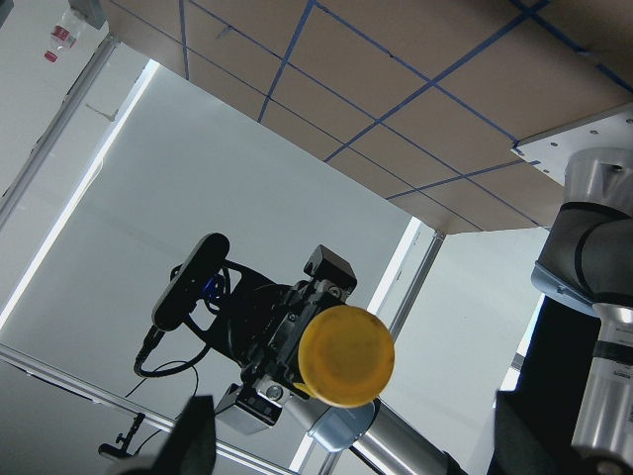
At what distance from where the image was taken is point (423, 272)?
1668 mm

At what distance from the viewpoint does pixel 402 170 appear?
1216 millimetres

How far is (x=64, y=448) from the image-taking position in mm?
2272

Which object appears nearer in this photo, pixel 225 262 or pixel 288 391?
pixel 288 391

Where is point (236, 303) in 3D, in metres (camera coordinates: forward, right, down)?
(0.352, -0.063, 0.050)

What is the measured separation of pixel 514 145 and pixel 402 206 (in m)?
0.671

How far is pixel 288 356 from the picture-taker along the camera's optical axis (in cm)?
27.8

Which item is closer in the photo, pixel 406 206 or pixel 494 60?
pixel 494 60

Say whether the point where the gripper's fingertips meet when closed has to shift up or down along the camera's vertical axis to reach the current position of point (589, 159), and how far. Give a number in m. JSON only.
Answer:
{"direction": "up", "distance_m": 0.179}

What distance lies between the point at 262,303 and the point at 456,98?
0.595 metres

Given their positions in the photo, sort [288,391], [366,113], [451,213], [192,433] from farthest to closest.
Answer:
[451,213] → [366,113] → [288,391] → [192,433]

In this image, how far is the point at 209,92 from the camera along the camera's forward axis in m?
1.372

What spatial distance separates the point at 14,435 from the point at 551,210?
2.539 m

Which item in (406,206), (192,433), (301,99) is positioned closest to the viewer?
(192,433)

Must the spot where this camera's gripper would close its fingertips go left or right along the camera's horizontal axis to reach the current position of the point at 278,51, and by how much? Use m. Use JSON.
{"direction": "left", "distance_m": 0.094}

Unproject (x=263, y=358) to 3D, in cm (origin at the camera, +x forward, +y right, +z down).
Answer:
(29.7, -3.6, 7.8)

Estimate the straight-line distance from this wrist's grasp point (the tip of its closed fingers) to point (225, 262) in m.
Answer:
0.228

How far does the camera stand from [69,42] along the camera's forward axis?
1.361 metres

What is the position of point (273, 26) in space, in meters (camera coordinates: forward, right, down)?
(0.857, -0.084, -0.394)

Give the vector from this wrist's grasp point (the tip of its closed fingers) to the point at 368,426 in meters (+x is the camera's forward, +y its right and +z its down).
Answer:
(0.368, 0.045, 0.159)

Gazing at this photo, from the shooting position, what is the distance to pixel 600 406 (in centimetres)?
54.5

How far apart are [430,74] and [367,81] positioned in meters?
0.153

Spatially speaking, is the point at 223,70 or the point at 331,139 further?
the point at 331,139

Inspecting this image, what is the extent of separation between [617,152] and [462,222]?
686 mm

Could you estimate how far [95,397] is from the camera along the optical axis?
137.1 cm

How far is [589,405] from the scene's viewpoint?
21.90 inches

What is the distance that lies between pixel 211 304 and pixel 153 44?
1096mm
